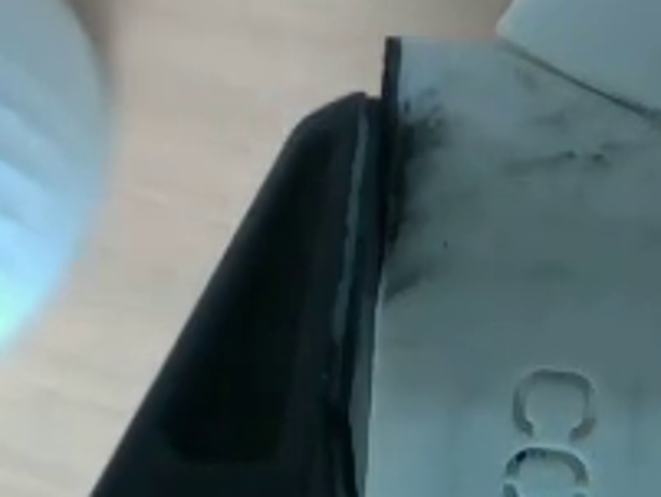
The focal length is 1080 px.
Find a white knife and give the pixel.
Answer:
[573, 350]

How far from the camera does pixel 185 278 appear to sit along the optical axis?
380 mm

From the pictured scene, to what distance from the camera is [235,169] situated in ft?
1.274

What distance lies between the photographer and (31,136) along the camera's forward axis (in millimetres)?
345

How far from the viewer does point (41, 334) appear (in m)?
0.382

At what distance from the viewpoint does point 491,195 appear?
0.124 m

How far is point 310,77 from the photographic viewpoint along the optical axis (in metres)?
0.393

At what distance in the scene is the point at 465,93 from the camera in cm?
12.8

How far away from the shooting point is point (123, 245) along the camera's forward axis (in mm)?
386
